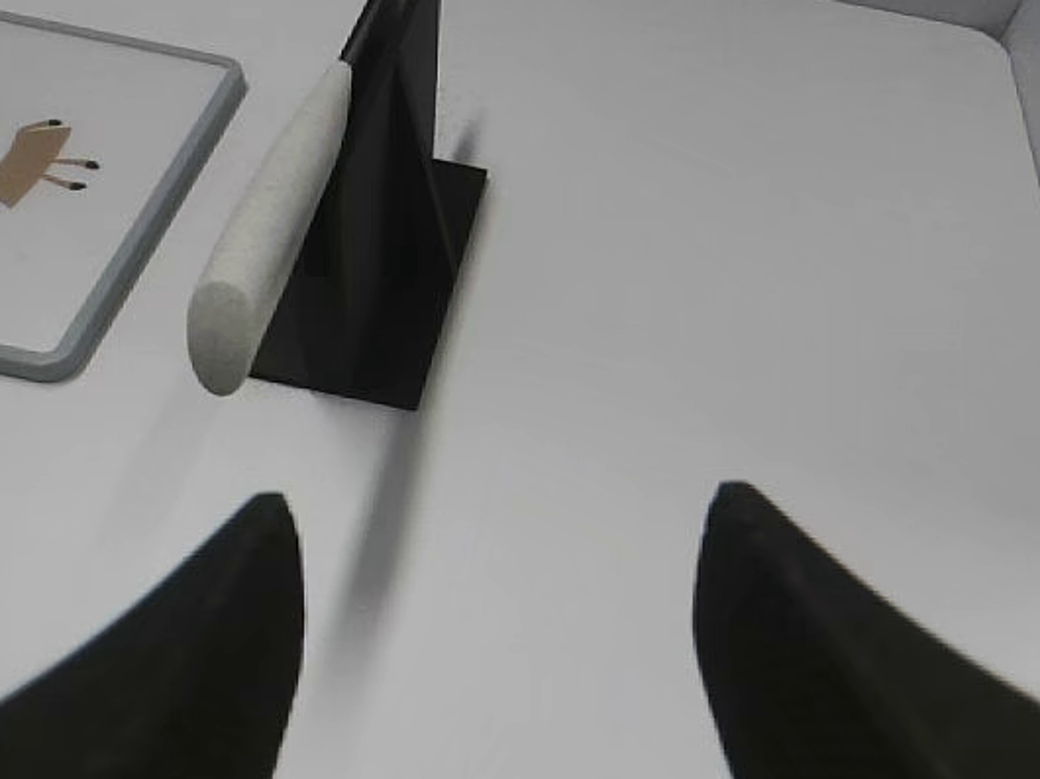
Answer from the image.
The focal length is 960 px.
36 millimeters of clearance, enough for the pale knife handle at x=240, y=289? yes
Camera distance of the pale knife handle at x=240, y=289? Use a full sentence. The pale knife handle at x=240, y=289 appears at a camera distance of 0.254 meters.
